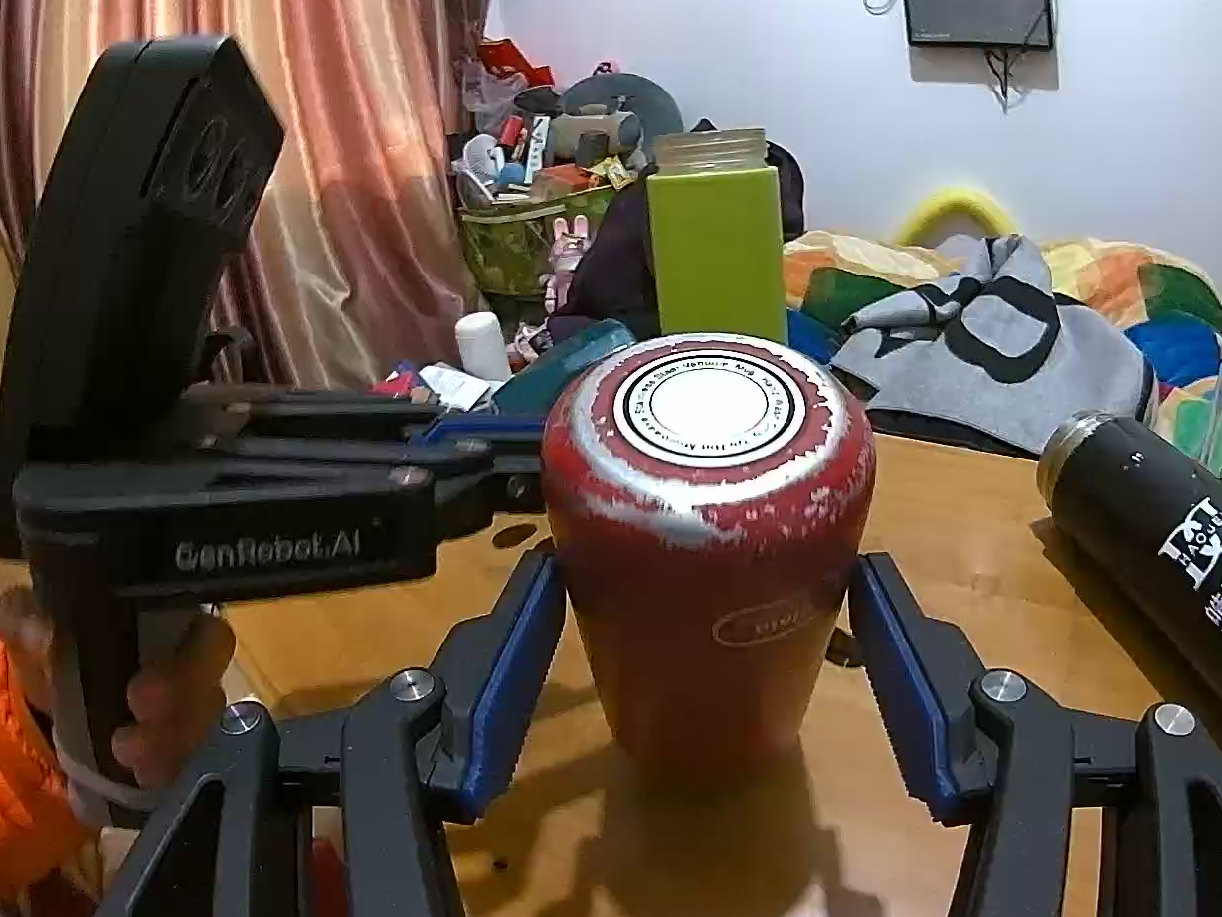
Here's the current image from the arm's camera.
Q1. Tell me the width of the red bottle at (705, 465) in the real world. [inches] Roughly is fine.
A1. Best guess: 2 in.

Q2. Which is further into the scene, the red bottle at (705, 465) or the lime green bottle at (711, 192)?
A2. The lime green bottle, I'd say.

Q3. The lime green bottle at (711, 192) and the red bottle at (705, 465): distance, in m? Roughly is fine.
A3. About 0.19 m.

